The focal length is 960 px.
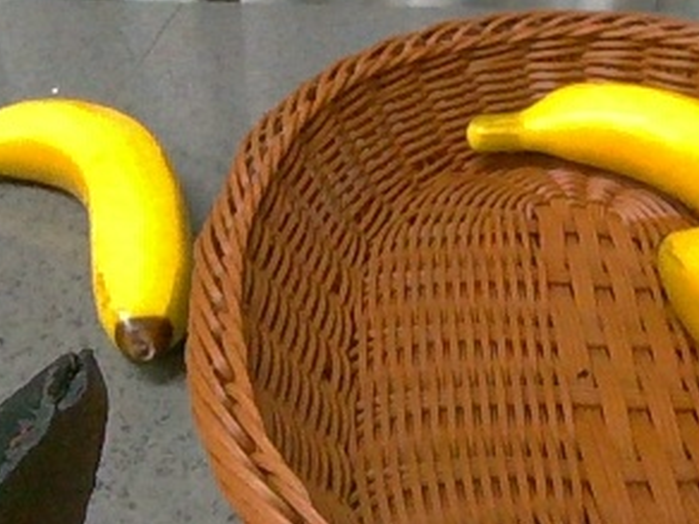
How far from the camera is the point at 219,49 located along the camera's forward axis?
0.566 meters

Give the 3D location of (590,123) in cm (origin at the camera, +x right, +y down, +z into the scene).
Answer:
(10.1, -5.8, 39.3)

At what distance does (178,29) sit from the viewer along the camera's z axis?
59.1cm

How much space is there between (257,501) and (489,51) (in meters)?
0.261

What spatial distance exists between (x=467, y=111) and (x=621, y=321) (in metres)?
0.127

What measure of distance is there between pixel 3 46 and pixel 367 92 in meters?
0.292

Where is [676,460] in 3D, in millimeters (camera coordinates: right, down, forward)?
(96, 58, 283)

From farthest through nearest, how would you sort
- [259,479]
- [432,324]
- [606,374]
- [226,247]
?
[432,324], [606,374], [226,247], [259,479]

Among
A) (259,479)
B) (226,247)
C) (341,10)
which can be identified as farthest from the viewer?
(341,10)

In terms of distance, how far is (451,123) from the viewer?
1.356 feet

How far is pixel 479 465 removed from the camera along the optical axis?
284mm

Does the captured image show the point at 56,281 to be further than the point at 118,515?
Yes

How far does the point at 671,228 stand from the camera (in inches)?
14.87

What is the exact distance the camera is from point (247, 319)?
0.898 feet

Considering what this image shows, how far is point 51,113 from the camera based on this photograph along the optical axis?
415 mm

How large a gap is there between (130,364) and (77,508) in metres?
0.247

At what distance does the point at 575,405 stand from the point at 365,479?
72mm

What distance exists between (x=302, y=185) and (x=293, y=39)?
0.252 metres

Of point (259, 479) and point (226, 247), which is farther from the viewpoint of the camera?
point (226, 247)

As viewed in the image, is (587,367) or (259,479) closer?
(259,479)

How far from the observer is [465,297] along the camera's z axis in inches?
13.65

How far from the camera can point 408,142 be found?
40.5 centimetres

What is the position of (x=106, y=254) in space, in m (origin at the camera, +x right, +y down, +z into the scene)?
(-0.085, -0.003, 0.341)
